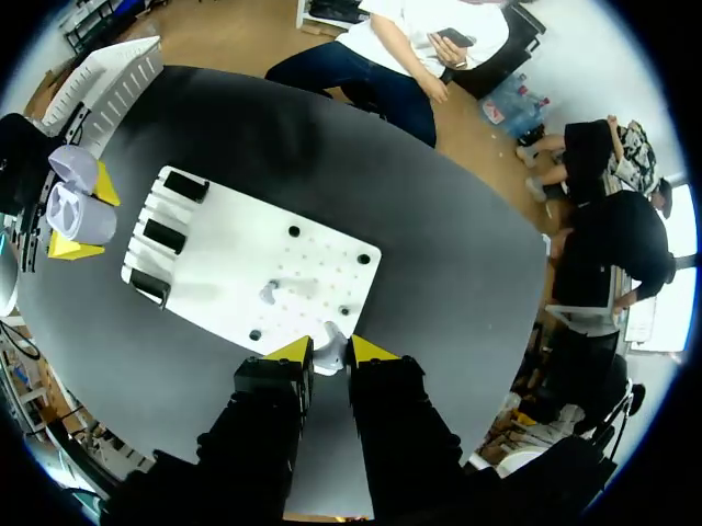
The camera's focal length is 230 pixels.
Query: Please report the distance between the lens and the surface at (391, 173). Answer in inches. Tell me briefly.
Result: The depth of the surface at (391, 173) is 11.1 in.
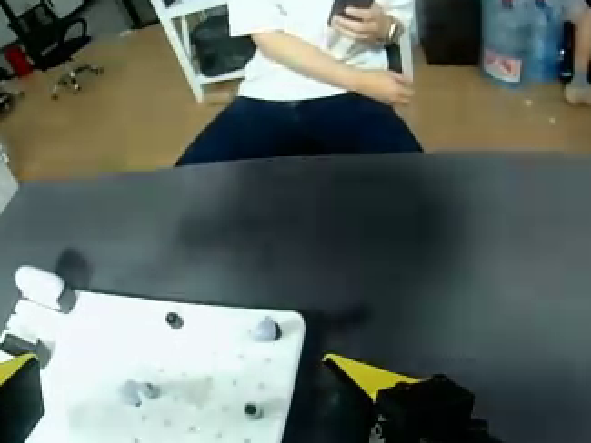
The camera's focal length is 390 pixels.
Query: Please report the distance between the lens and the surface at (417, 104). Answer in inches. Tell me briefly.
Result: The depth of the surface at (417, 104) is 66.0 in.
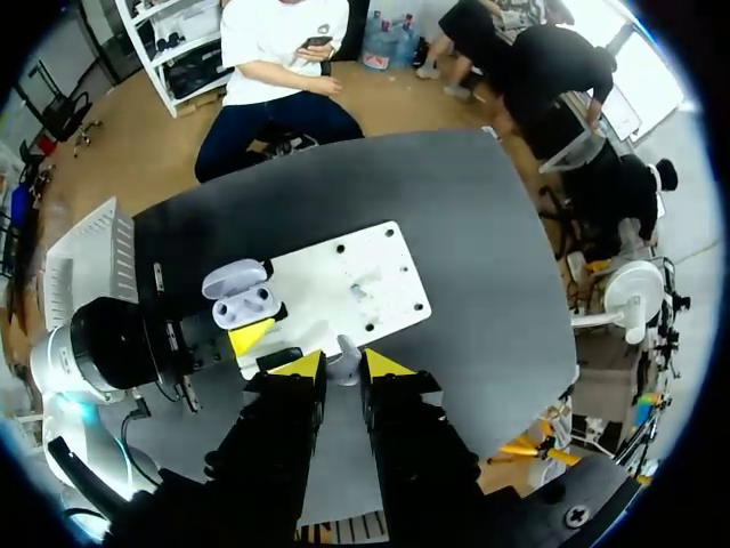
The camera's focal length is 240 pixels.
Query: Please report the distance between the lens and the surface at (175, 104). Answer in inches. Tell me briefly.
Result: The depth of the surface at (175, 104) is 43.7 in.
